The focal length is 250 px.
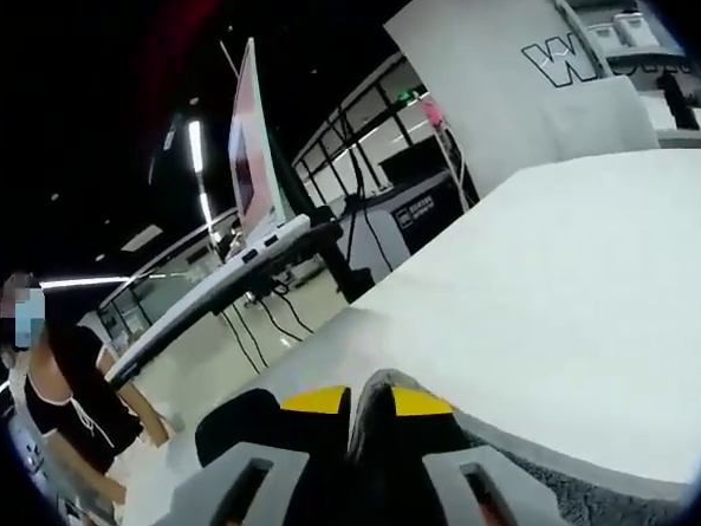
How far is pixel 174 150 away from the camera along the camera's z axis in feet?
8.176

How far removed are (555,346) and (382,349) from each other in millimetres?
144

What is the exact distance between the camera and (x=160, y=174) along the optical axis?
8.889 ft

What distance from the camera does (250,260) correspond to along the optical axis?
237mm

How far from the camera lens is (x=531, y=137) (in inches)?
58.18

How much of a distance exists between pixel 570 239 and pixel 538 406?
0.675 feet

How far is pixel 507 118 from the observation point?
5.058 ft

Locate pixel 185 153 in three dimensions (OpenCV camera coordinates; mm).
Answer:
(-2352, -1579, 2717)

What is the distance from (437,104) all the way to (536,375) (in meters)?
2.521

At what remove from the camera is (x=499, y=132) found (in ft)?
5.471

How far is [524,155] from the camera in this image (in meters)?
1.602

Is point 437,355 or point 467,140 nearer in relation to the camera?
point 437,355

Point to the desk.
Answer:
(583, 298)

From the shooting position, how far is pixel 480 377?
0.128 m

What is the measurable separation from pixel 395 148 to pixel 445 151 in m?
1.523

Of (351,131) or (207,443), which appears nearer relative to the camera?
(207,443)

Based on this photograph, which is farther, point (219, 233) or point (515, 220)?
point (219, 233)

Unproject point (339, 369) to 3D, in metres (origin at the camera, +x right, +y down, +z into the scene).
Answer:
(-0.010, 0.097, 0.214)
